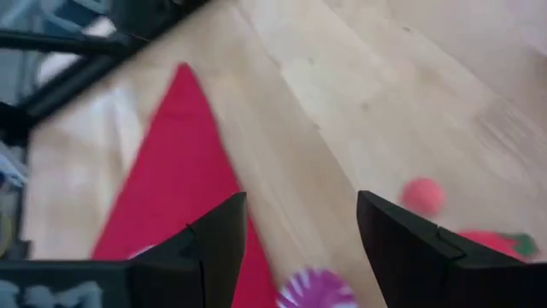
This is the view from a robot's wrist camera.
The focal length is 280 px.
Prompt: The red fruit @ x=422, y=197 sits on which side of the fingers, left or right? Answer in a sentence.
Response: To reach the red fruit @ x=422, y=197, the hand has to go right.

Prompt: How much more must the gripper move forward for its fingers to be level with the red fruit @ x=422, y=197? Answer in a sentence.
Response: The along-axis distance from the fingertips to the red fruit @ x=422, y=197 works out to 8.1 cm.

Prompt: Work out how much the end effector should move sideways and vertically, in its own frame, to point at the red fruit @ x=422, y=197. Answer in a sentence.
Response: The in-plane displacement from the gripper axis to the red fruit @ x=422, y=197 amounts to 9.6 cm right and 4.2 cm down.

